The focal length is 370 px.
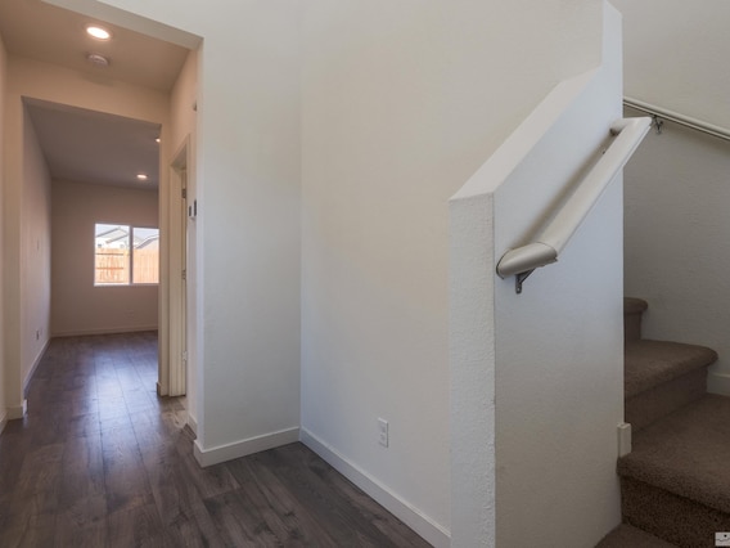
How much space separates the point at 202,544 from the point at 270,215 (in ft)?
5.78

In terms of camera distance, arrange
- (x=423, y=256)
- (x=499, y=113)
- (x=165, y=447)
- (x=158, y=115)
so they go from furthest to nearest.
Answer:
(x=158, y=115), (x=165, y=447), (x=423, y=256), (x=499, y=113)

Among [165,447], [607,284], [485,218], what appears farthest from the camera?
[165,447]

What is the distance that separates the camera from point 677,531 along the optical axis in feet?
3.33

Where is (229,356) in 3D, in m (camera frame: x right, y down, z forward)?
(-0.84, 0.51, 2.27)

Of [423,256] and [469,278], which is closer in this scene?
[469,278]

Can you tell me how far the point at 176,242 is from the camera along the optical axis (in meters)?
3.26

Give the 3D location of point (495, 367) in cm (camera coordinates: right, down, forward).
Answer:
(27, 20, 78)

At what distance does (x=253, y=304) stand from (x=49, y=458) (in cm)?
157

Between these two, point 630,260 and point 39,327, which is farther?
point 39,327

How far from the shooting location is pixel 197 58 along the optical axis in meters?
2.34

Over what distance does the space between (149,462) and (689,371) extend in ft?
9.23

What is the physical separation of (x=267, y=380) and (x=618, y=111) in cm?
224

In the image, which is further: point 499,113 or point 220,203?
point 220,203

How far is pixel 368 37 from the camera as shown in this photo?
6.36 ft

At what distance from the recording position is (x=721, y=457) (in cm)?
109

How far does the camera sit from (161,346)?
3.37 m

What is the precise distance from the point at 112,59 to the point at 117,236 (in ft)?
17.7

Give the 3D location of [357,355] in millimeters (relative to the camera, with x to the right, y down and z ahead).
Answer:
(-40, 446, 2015)

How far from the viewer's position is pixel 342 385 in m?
2.14

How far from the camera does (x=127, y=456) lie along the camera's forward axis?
2298 mm

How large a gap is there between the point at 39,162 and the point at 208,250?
14.1ft

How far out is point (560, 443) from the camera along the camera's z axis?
3.15 ft
